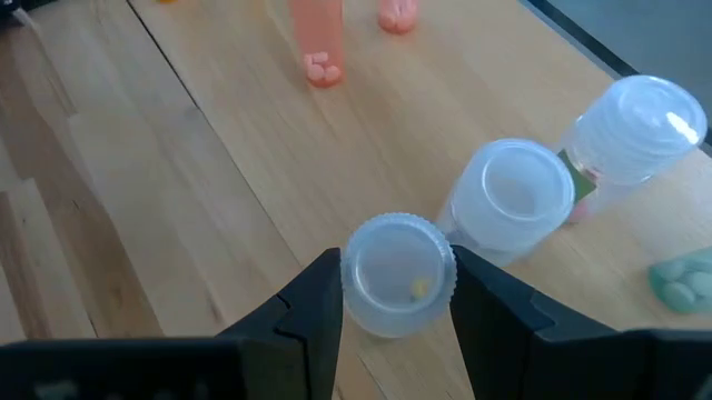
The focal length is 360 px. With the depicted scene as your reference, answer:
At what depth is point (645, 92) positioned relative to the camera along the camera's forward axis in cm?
11.4

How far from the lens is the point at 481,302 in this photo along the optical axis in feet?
0.255

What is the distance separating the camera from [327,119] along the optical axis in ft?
0.602

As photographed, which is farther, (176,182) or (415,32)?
(176,182)

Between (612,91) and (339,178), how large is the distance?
0.361ft

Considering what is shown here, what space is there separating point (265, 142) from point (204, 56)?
0.225 feet

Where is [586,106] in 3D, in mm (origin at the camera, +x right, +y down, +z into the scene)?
(118, -50, 189)

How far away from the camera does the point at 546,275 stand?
0.154 metres

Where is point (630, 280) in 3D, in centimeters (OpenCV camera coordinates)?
(11.5, 3.4, 15.4)

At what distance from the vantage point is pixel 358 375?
0.454 feet

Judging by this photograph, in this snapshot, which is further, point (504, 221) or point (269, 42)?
point (269, 42)

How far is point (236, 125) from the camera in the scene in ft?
0.594

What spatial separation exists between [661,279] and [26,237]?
0.442 metres

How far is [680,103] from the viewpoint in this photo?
113 millimetres

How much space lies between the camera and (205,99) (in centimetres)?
18.7

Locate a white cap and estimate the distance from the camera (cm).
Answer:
(397, 273), 9.8 cm

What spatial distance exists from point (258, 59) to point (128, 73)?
0.262 metres

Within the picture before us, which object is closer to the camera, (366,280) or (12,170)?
(366,280)
